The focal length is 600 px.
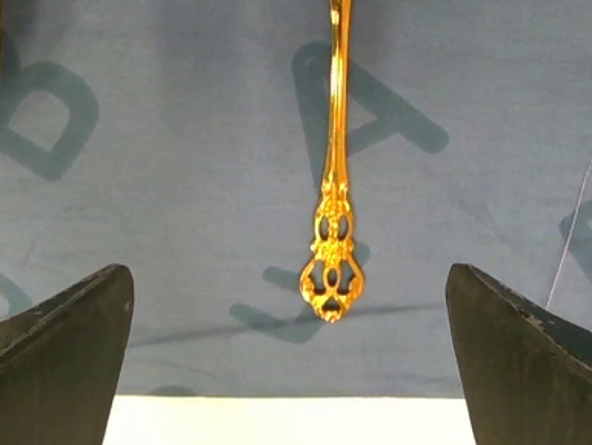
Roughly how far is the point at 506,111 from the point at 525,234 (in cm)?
5.4

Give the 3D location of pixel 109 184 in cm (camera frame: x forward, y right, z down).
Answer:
(21.8, -6.7, -1.4)

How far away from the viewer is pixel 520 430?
104 mm

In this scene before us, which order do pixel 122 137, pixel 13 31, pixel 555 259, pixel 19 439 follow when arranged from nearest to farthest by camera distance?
pixel 19 439 → pixel 13 31 → pixel 122 137 → pixel 555 259

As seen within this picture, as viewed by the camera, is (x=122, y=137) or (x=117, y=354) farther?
(x=122, y=137)

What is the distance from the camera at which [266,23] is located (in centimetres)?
18.3

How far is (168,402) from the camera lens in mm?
290

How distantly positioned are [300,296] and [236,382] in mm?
61

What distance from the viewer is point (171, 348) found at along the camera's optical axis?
26.7 cm

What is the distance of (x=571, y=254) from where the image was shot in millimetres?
235

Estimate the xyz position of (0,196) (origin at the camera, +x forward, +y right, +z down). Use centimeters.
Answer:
(22.1, -10.9, -1.0)

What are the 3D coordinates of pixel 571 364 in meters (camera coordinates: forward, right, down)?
(0.087, 0.040, 0.020)

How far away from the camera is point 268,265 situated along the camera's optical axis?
0.240m

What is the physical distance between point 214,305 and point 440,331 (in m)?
0.097

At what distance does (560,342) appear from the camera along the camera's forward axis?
9.5cm

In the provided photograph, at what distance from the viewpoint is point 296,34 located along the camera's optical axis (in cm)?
18.5

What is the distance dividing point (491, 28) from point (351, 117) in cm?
5.2

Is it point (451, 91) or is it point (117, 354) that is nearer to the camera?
point (117, 354)

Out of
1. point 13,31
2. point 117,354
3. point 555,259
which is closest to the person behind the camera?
point 117,354

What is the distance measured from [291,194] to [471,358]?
10.5cm

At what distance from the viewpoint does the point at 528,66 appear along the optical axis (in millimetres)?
190

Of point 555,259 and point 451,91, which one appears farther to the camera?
point 555,259

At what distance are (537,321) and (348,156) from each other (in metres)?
0.114
